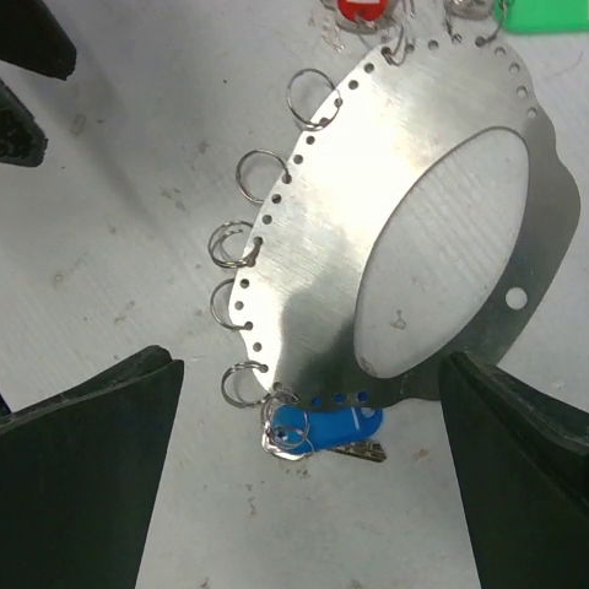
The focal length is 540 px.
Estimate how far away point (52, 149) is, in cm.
25.0
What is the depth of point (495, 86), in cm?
21.7
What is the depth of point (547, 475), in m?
0.080
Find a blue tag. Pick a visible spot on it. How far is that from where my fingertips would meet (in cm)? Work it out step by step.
Where the fingertips would meet: at (307, 359), depth ≈ 14.9 cm
Blue tag: at (334, 428), depth ≈ 22.6 cm
Forward = object depth - fingertip depth = 22.6 - 14.9 = 7.7 cm
Right of the fingertips ≈ 1.0 cm
Down from the fingertips ≈ 3.9 cm
Distance = √(forward² + right² + down²) = √(7.7² + 1.0² + 3.9²) = 8.7 cm
